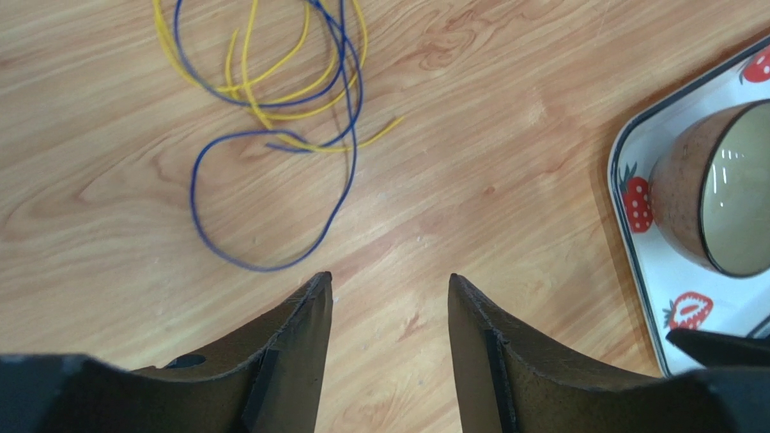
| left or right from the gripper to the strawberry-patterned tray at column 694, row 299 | right |
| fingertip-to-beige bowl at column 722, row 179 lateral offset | right 27.5 cm |
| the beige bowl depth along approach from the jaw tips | 17.5 cm |
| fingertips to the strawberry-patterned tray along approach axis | 12.5 cm |
